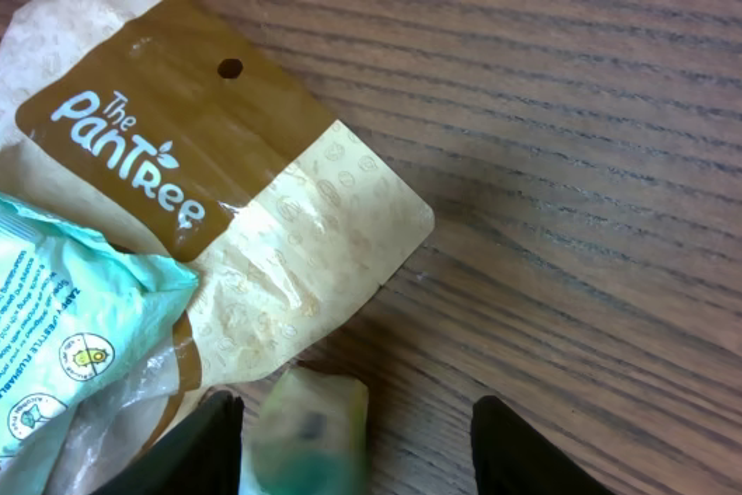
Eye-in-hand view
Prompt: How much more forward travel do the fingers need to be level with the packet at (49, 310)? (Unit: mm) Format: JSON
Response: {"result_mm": 22}

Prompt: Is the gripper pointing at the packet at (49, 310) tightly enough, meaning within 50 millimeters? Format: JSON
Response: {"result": false}

